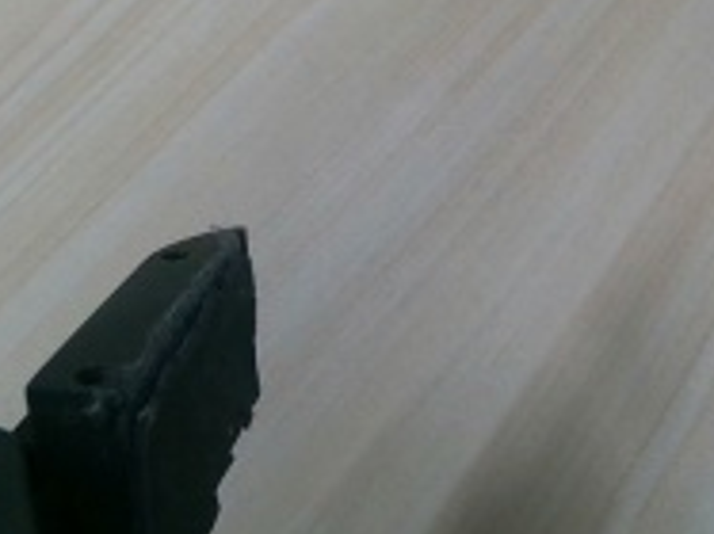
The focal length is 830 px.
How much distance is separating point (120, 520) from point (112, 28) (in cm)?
13.0

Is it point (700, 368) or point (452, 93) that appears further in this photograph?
point (452, 93)

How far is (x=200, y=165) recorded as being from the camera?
0.532ft

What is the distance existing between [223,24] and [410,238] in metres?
0.063

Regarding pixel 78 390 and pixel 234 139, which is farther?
pixel 234 139

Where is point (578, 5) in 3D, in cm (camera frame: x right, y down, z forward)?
(4.7, -5.6, 17.1)

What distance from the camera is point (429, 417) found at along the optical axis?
5.54 inches

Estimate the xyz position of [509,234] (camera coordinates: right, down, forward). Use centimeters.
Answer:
(2.9, -0.6, 15.2)

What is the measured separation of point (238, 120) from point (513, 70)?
0.056 meters

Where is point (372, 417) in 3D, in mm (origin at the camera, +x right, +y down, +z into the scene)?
(3, 25, 141)

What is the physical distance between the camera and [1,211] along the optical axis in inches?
6.34

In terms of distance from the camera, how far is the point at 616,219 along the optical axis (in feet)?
0.498

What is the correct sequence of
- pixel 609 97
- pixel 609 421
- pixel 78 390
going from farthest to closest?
pixel 609 97
pixel 609 421
pixel 78 390

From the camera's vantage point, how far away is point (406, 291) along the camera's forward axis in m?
0.149

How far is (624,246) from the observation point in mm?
150

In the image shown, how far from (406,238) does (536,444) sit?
0.143 ft

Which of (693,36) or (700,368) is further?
(693,36)

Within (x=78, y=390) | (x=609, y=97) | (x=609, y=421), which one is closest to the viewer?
(x=78, y=390)

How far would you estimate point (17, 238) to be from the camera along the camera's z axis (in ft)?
0.521

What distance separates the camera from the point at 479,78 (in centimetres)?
16.6

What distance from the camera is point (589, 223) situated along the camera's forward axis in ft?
0.498

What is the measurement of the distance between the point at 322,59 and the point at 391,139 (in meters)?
0.024

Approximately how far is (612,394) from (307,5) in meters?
0.101
